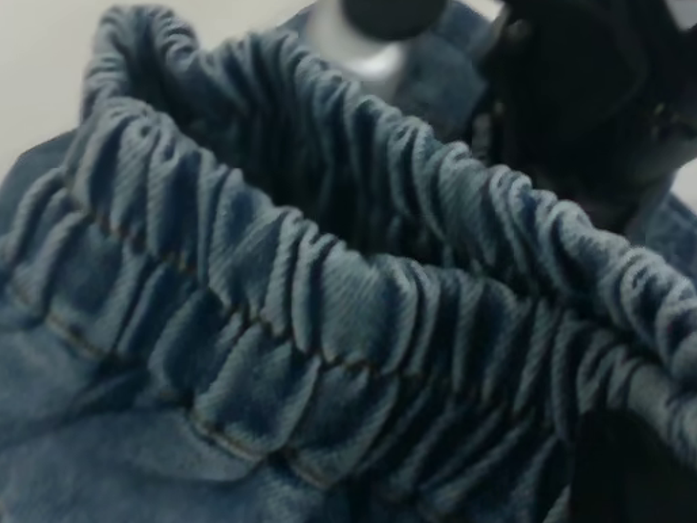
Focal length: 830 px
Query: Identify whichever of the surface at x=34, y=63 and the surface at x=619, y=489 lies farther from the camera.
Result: Looks like the surface at x=34, y=63.
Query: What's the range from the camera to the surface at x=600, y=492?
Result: 9.6 cm or so.
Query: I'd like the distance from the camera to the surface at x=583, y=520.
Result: Its depth is about 9.2 cm.
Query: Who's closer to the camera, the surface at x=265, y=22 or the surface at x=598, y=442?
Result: The surface at x=598, y=442 is in front.
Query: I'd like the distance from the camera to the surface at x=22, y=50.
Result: The depth is 32.9 cm.
